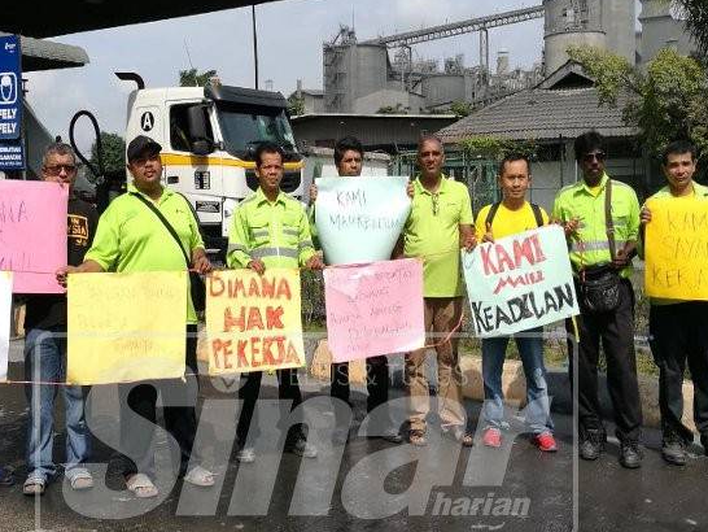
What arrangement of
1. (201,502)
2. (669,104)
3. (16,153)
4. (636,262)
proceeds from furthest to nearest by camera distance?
1. (669,104)
2. (636,262)
3. (16,153)
4. (201,502)

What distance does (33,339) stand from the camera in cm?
434

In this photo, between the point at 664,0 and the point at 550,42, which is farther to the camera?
the point at 550,42

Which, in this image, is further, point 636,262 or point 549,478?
point 636,262

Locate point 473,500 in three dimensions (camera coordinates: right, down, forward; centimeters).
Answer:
(65, 126, 441)

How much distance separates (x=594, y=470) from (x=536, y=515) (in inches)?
31.1

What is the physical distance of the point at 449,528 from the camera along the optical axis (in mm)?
4077

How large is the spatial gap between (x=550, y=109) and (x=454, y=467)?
23.3m

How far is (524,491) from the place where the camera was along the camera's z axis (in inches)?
179

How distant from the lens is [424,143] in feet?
16.4

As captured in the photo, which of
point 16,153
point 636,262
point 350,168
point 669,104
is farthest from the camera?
point 669,104

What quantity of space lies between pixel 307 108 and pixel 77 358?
5704cm

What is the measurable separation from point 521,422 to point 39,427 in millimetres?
3245

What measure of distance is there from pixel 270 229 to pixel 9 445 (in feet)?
7.87

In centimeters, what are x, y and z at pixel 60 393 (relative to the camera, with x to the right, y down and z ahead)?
(-247, 108, 657)

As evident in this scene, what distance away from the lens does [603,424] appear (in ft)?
17.1

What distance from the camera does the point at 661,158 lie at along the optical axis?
201 inches

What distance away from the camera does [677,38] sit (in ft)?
145

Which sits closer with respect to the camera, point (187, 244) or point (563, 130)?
point (187, 244)

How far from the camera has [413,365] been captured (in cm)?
521

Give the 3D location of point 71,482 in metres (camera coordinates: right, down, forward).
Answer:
(-1.60, 1.22, 4.44)

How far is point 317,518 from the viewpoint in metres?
4.17

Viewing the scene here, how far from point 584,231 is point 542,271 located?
1.22 feet
